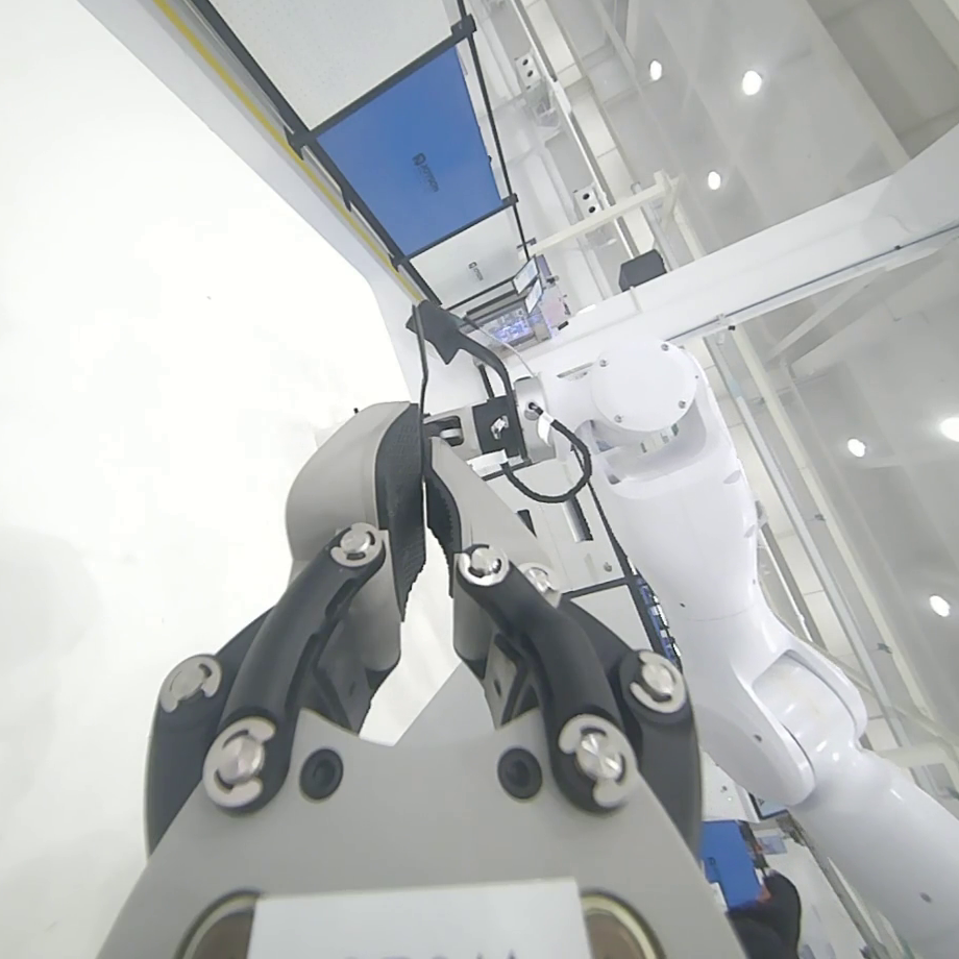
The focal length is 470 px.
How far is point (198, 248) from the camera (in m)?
0.372
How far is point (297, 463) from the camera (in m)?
0.401
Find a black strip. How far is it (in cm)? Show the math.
Pixel: (463, 28)
Opposite edges: (312, 139), (473, 22)
Size in pixels = sqrt((473 - 312)**2 + (139 - 22)**2) = 199 px
True size ~ 89.0 cm
Distance = focal length * true size / size in pixels = 470 * 89.0 / 199 = 210.2 cm
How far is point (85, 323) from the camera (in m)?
0.253
